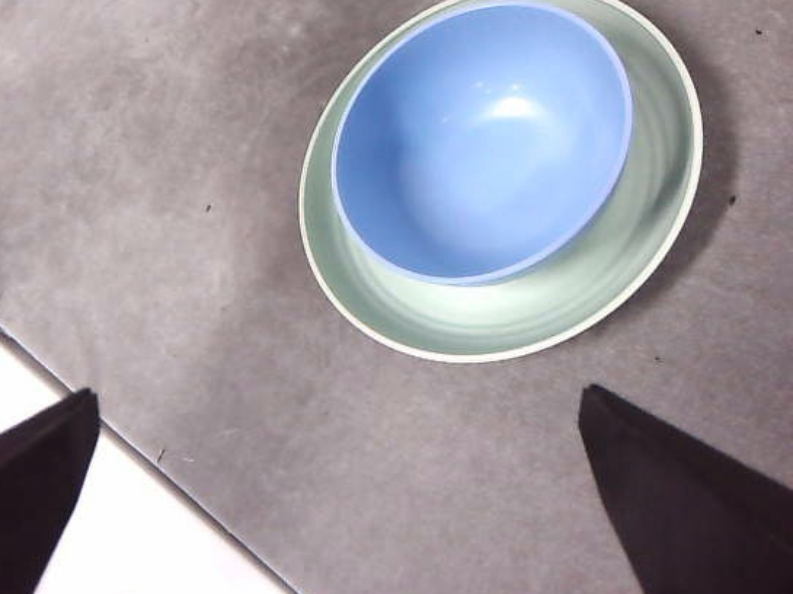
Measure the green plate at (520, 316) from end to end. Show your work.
Actual size ~ 19.6 cm
Edge pixels: (352, 321), (649, 23)
Size in the image = sqrt((649 - 352)**2 + (321 - 23)**2) = 421 px
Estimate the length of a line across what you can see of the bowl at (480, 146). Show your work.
Actual size ~ 13.5 cm
Edge pixels: (377, 255), (589, 24)
Size in the image = sqrt((589 - 377)**2 + (255 - 24)**2) = 314 px
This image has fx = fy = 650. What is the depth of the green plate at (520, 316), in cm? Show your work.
Depth = focal length * actual size / size in the image = 650 * 19.6 / 421 = 30.3 cm
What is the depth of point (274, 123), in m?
0.432
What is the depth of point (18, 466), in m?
0.097
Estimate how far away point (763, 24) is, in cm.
30.0
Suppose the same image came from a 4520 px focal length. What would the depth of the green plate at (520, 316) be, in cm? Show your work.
Depth = focal length * actual size / size in the image = 4520 * 19.6 / 421 = 210.4 cm
